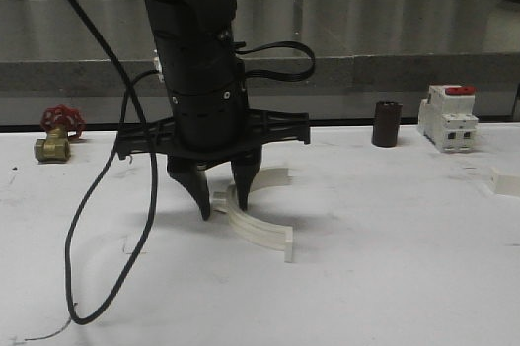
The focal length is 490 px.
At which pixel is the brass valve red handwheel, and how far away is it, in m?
(64, 123), 0.599 m
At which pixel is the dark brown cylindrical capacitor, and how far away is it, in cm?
(388, 113), 57.4 cm
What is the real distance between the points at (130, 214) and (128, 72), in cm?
23.2
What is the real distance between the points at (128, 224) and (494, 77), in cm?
50.1
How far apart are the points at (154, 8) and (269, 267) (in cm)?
21.1
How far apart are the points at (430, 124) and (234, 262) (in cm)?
34.4
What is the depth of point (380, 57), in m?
0.62
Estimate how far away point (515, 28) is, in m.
1.04
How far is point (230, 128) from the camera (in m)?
0.38
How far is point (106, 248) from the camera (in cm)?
41.0
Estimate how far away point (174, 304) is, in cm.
34.7
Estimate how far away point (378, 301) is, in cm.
34.9
